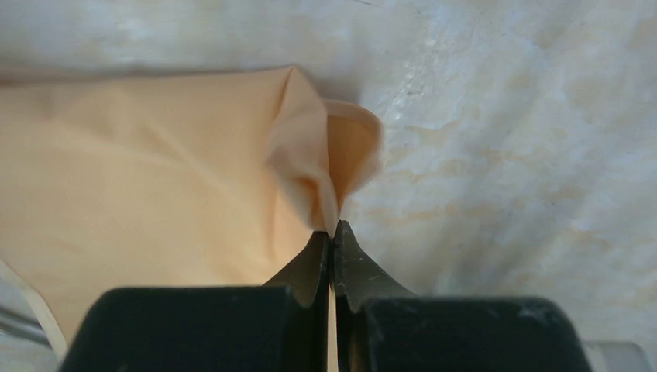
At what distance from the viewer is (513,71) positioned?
0.532 ft

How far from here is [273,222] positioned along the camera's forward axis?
0.645 ft

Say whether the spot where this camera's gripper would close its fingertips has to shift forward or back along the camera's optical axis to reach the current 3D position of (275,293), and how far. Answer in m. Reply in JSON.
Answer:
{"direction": "back", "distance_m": 0.116}

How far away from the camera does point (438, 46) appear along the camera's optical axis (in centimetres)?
15.3

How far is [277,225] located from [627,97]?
203mm

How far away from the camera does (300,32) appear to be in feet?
0.474

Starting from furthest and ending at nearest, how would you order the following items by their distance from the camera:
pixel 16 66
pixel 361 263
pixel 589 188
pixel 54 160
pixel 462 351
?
pixel 589 188, pixel 54 160, pixel 16 66, pixel 361 263, pixel 462 351

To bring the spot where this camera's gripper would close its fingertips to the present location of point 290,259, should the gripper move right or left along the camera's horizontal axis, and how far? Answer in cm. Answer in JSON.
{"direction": "left", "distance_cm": 2.8}

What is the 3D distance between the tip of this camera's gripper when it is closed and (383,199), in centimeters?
6.1

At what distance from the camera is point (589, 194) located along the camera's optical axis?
0.212 meters

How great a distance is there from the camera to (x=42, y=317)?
0.753ft

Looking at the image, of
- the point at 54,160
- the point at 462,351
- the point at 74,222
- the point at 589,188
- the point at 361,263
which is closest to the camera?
the point at 462,351

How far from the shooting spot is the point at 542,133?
0.183m

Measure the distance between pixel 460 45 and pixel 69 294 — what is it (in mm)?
280

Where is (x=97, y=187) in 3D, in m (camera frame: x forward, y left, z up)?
(0.177, 0.126, -0.001)

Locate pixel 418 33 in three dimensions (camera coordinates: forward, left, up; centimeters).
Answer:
(14.9, -3.8, 6.8)

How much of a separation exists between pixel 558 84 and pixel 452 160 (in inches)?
2.51

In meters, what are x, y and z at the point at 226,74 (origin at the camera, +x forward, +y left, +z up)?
(0.151, 0.049, 0.050)

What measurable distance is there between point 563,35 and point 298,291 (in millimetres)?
169

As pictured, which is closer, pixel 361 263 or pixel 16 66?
pixel 361 263

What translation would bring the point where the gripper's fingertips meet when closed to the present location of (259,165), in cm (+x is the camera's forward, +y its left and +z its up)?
(2.6, 3.9, 3.0)

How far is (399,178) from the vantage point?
0.193 meters

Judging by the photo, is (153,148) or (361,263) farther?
(153,148)

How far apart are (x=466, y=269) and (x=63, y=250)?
26.5cm

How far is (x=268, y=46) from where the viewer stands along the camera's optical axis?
147 mm

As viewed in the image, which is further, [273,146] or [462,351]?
[273,146]

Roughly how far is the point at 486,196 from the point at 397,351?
0.197m
